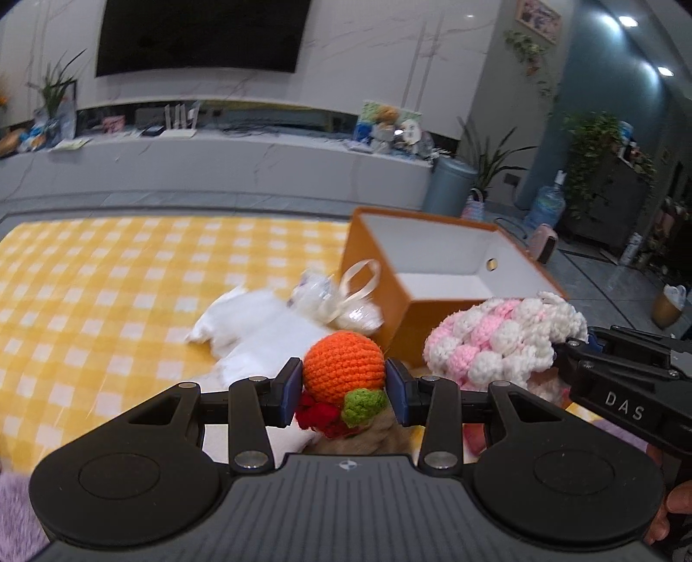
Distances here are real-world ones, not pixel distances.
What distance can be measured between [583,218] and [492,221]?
978 millimetres

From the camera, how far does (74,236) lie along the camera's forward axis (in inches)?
17.41

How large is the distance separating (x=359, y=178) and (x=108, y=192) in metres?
1.49

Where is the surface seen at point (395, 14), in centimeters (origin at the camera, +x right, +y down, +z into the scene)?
(28.5, -159.3, 133.9)

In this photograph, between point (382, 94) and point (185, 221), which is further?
point (382, 94)

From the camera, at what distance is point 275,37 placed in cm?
127.5

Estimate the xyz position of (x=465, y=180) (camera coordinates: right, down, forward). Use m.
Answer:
(0.663, -0.607, 1.633)

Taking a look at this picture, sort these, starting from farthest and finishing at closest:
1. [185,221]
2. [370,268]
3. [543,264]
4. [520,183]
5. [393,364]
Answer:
1. [520,183]
2. [543,264]
3. [185,221]
4. [370,268]
5. [393,364]

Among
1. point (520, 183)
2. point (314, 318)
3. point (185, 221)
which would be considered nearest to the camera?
point (314, 318)

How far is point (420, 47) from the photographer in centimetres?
149.7

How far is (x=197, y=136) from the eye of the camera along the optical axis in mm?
1458

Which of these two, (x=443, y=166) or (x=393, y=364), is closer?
(x=393, y=364)

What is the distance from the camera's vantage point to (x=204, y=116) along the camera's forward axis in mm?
1557

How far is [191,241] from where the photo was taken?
0.51 metres

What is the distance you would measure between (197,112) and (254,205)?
2.252 feet

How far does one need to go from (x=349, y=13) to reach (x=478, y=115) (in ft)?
3.59

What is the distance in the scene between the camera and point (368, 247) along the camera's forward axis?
16.28 inches

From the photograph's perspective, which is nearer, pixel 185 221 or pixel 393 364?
pixel 393 364

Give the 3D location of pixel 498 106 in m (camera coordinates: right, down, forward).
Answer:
(1.067, -1.278, 1.797)

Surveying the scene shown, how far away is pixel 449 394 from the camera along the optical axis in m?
0.09

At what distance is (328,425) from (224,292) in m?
0.34

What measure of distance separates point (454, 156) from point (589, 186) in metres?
1.30

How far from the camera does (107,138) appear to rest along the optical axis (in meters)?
1.32
